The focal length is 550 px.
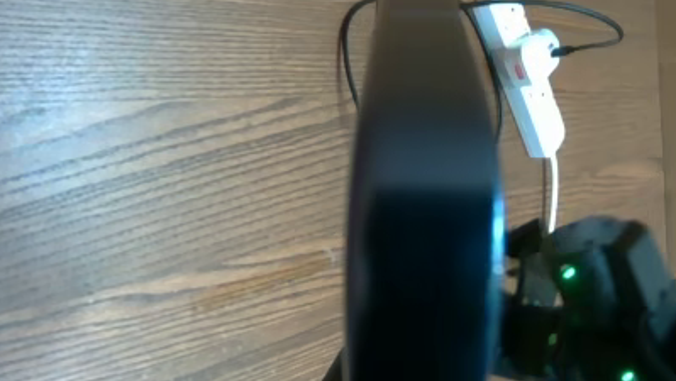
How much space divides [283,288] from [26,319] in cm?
18.0

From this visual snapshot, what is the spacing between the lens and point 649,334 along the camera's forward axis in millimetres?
335

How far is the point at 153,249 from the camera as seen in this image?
38.5 centimetres

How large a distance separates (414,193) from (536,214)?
67.3 centimetres

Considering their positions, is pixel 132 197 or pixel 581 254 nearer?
pixel 581 254

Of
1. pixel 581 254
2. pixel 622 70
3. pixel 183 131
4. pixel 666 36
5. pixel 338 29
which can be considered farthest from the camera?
pixel 666 36

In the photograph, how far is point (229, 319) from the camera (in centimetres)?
42.1

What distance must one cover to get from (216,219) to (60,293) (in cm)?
11.1

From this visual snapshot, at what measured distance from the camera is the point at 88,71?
35.8cm

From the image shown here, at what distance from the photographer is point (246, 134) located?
0.427m

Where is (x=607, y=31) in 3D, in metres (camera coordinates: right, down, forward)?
(0.405, -0.239, 0.792)

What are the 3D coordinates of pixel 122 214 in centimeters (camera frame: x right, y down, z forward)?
(-14.0, 1.5, 37.2)

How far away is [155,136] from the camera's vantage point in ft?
1.261

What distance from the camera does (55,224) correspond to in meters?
0.348

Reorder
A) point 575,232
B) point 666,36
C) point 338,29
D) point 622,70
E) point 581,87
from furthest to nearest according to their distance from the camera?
point 666,36, point 622,70, point 581,87, point 338,29, point 575,232

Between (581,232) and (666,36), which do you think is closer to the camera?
(581,232)

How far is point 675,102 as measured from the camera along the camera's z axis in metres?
0.897

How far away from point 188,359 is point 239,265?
7.5 cm

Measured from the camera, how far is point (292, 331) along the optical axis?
45.6cm

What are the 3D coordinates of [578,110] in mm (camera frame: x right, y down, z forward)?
(335, -111, 741)

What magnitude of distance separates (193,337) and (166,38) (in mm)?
212

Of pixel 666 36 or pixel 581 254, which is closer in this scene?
pixel 581 254

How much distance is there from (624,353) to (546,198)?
0.356 m
